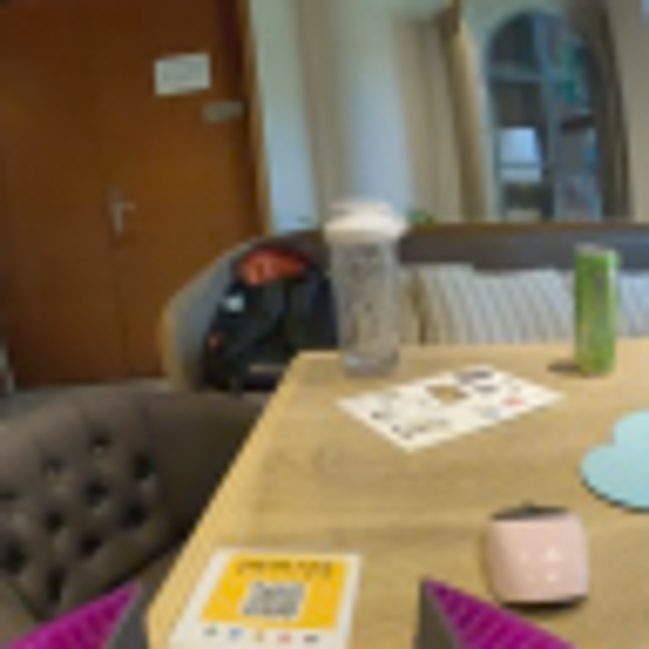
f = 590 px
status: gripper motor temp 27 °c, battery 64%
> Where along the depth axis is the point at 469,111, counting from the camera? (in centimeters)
I'd say 273 cm.
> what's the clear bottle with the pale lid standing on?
it's standing on the wooden table.
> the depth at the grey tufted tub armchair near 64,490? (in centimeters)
Its depth is about 73 cm.
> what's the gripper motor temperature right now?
the gripper motor is at 27 °c.
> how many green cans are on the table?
just one
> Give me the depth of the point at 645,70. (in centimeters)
About 238 cm.
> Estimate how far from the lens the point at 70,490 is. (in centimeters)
Looks like 75 cm.
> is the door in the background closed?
yes, the door is closed.
